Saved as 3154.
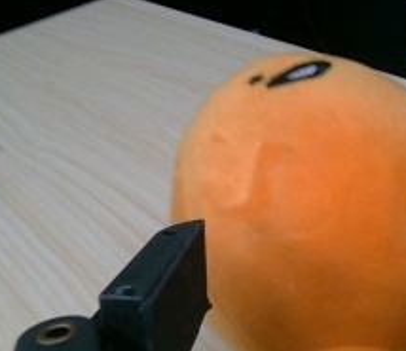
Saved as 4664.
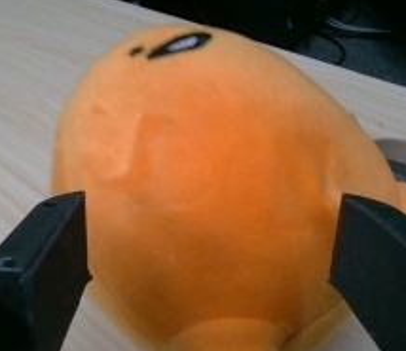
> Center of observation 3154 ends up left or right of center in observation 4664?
left
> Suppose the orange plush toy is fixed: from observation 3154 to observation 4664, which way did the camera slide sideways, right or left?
right
